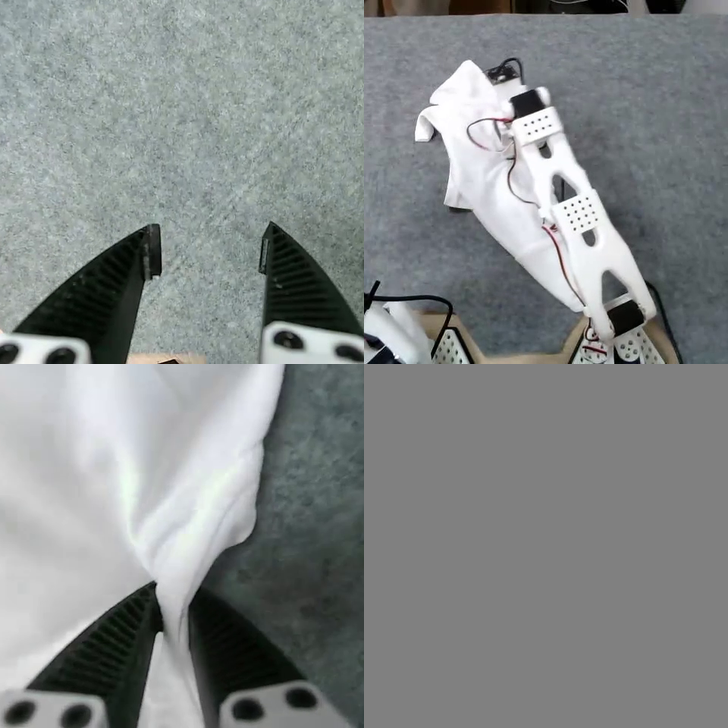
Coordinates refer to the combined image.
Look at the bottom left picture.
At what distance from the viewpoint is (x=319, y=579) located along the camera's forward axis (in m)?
0.125

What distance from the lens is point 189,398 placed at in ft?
0.360

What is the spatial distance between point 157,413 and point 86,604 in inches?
3.14

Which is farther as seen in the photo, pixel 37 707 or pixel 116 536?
pixel 116 536

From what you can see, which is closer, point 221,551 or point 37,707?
point 37,707

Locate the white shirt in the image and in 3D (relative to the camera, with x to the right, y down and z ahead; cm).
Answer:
(94, 478), at (-3.1, -2.4, 12.5)

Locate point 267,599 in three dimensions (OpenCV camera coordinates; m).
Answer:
(0.032, 0.020, 0.130)

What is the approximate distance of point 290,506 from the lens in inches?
4.63

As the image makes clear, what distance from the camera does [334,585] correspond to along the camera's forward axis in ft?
0.411

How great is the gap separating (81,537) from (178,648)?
0.186ft

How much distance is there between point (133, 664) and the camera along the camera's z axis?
0.095 m

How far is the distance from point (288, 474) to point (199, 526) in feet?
0.114

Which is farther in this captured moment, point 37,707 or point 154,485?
point 154,485

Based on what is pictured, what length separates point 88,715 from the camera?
74mm

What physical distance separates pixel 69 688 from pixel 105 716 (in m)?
0.014

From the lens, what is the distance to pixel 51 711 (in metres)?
0.074

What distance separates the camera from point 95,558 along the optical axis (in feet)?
0.447

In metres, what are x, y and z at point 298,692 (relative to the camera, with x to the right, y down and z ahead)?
(0.027, 0.033, 0.079)
